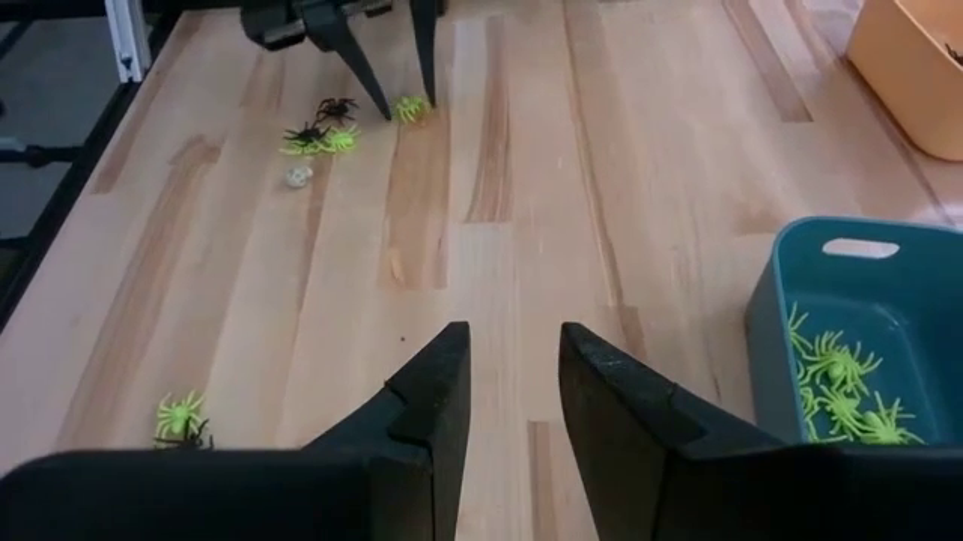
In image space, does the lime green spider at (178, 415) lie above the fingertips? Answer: No.
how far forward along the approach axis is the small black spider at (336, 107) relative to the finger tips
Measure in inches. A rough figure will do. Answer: Approximately 12 in.
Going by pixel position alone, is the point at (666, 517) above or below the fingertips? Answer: Below.
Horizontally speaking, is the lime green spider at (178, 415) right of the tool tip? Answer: No.
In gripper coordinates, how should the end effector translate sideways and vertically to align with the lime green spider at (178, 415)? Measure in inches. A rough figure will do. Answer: 7 in to the left and 4 in down.
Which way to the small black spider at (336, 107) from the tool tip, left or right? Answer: Left.
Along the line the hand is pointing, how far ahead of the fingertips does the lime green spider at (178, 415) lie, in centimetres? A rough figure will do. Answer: Approximately 12 cm.
